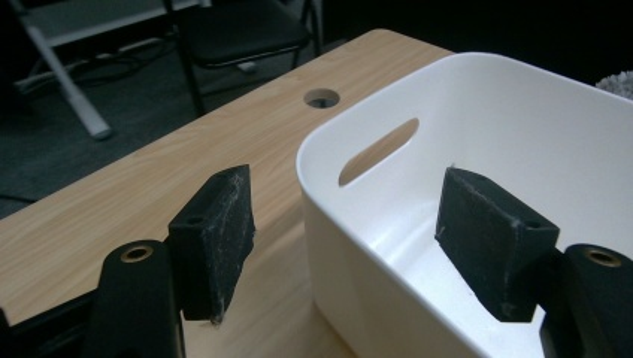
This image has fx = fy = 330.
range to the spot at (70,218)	12 in
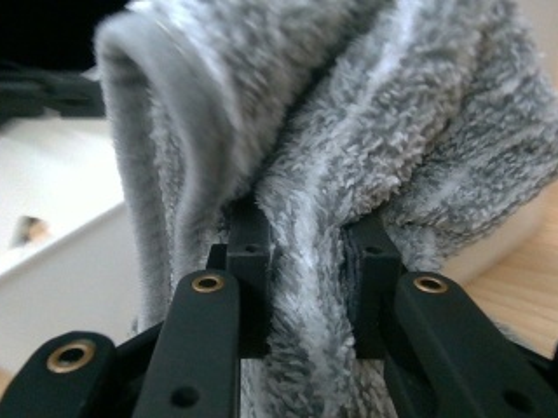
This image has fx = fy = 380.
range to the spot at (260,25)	3 in
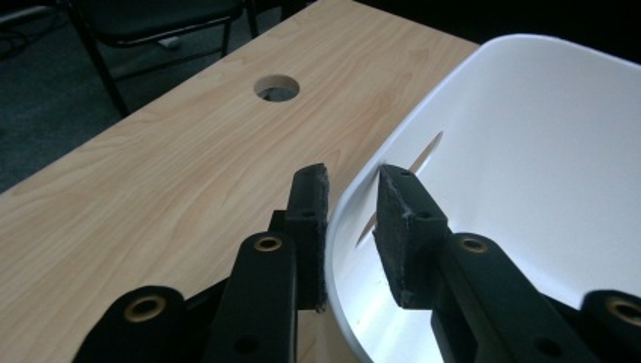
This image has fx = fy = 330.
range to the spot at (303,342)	8 in
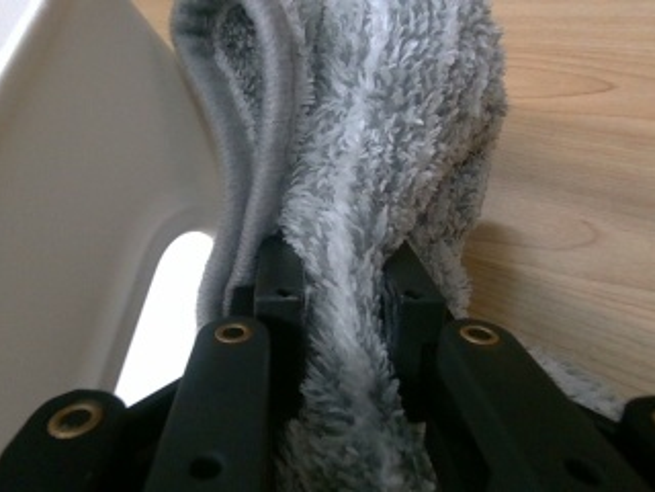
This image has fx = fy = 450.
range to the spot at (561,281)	6 in
